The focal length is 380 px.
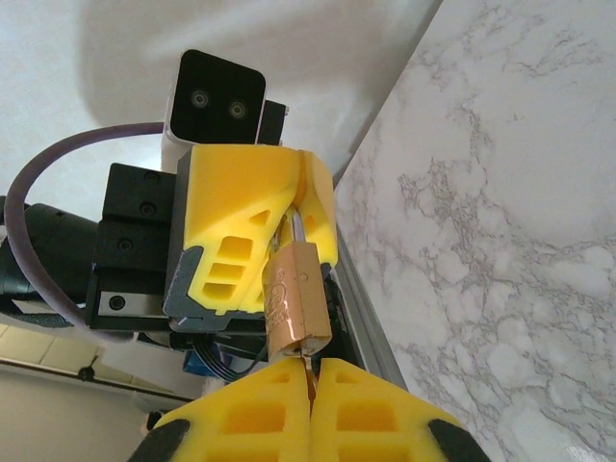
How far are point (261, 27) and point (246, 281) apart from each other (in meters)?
0.533

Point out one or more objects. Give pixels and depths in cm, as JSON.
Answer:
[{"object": "thin metal key", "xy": [306, 367], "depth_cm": 8.5}, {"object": "square brass padlock", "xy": [298, 297], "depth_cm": 8.6}]

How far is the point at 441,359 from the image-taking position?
286 millimetres

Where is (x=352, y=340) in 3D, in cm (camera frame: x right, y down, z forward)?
(4.9, 11.5, 41.0)

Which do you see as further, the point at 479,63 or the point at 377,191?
the point at 377,191

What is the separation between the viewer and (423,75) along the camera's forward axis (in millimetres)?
472

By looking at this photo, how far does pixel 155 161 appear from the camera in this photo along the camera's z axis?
633mm

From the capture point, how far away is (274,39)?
56.1 centimetres

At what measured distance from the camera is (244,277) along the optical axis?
12.3 cm

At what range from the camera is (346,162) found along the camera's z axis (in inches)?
26.86

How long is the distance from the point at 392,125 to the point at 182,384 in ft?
6.946

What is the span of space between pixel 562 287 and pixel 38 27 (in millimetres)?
663

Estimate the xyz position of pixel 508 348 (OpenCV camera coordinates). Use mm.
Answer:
(127, 73, 238)

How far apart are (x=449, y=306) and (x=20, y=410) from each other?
11.244 feet

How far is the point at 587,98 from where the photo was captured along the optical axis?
25.0 cm

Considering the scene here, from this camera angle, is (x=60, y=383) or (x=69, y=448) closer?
(x=69, y=448)

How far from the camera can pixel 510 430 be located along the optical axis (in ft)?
0.718

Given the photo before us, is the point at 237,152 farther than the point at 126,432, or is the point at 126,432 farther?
the point at 126,432
